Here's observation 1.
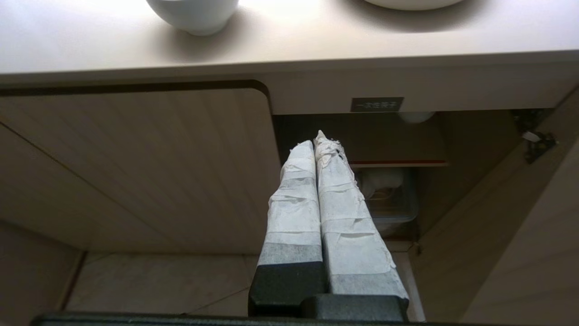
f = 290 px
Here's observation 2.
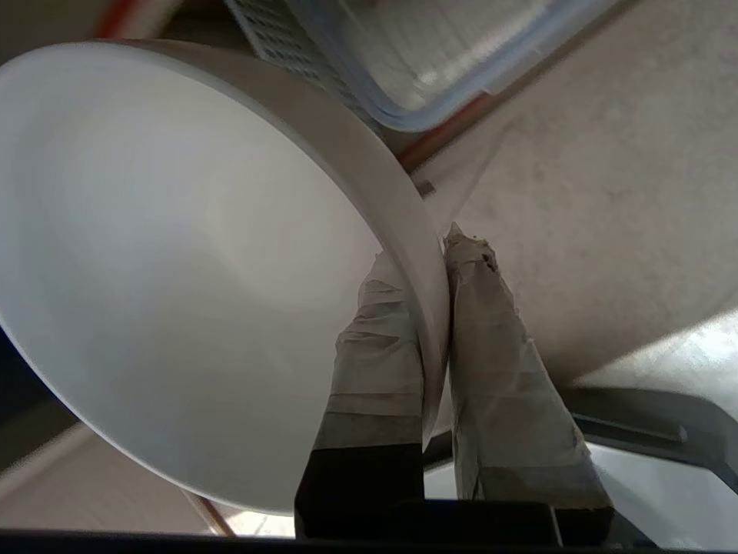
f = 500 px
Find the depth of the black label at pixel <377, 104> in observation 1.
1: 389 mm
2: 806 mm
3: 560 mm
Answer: 1: 389 mm
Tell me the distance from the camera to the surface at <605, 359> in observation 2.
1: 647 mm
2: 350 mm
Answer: 1: 647 mm
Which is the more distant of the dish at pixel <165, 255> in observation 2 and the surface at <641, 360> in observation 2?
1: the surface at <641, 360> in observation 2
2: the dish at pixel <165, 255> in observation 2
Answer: 1: the surface at <641, 360> in observation 2
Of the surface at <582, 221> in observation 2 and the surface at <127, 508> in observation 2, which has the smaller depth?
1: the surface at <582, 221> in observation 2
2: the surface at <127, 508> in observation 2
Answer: 1: the surface at <582, 221> in observation 2
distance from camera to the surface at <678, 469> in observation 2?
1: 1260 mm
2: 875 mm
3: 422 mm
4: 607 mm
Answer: 3: 422 mm
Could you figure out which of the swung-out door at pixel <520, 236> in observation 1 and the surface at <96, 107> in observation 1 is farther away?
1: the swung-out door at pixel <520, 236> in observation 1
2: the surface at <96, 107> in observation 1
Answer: 1: the swung-out door at pixel <520, 236> in observation 1
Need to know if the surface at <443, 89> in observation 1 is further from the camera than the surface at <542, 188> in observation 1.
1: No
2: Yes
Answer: 1: No
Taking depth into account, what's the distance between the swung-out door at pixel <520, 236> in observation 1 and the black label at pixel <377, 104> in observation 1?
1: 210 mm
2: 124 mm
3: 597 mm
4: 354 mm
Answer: 4: 354 mm
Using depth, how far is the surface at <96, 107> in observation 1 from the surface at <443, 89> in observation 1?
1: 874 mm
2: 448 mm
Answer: 2: 448 mm
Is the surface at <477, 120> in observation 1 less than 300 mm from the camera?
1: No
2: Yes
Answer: 1: No
